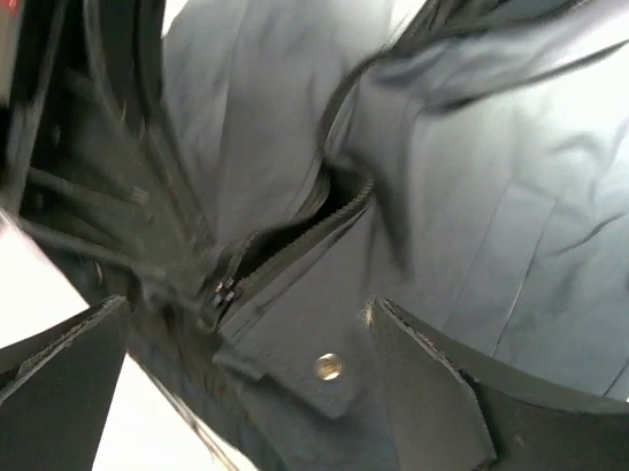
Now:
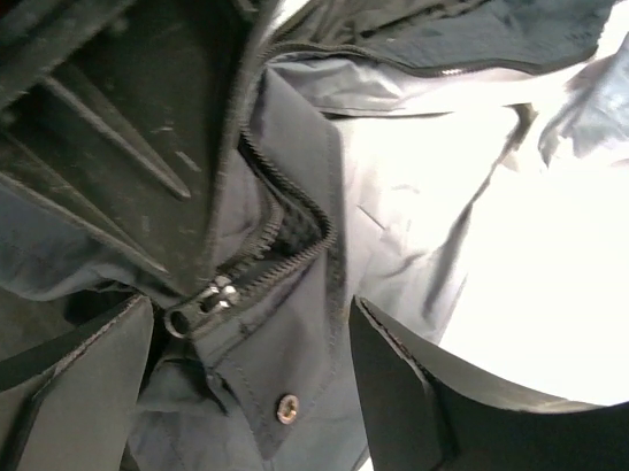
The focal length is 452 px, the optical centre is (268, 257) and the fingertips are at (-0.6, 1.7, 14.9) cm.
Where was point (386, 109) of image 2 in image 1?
[524, 72]
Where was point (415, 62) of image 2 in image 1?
[533, 12]
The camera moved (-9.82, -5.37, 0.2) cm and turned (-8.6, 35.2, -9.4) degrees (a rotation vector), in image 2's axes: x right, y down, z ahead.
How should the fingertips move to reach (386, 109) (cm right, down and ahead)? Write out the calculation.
Same point in image 1: (524, 72)
Lens distortion: small
Without the rotation = (524, 72) rotated by (8.6, -35.2, 9.4) degrees = (258, 41)
Disparity in x = 258 - 386 = -128 px
Pixels from centre = 258 - 268 = -10 px
Depth = (focal length × move right - pixels from centre × move ahead) / disparity = (452 × (-9.82) - (-10) × 0.2) / (-128) = (-4438.64 - (-2)) / (-128) = -4436.64 / (-128) = 34.7 cm
Right of the camera = (x - centre x) × depth / focal length = (386 - 268) × 34.7 / 452 = 9.1 cm
Down from the camera = (y - centre y) × depth / focal length = (109 - 257) × 34.7 / 452 = -11.4 cm
From the fingertips = (right, down, depth) - fingertips = (9.1, -11.4, 34.7) - (-0.6, 1.7, 14.9) = (9.7, -13.1, 19.8) cm
Between the fingers? no
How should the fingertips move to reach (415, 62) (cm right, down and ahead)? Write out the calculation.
Same point in image 1: (533, 12)
Lens distortion: small
Without the rotation = (533, 12) rotated by (8.6, -35.2, 9.4) degrees = (276, -12)
Disparity in x = 276 - 415 = -139 px
Pixels from centre = 276 - 268 = 8 px
Depth = (focal length × move right - pixels from centre × move ahead) / disparity = (452 × (-9.82) - 8 × 0.2) / (-139) = (-4438.64 - 1.6) / (-139) = -4440.24 / (-139) = 31.9 cm
Right of the camera ≈ 10.5 cm
Down from the camera ≈ -13.9 cm
From the fingertips = (right, down, depth) - fingertips = (10.5, -13.9, 31.9) - (-0.6, 1.7, 14.9) = (11.1, -15.6, 17.0) cm
Between the fingers? no
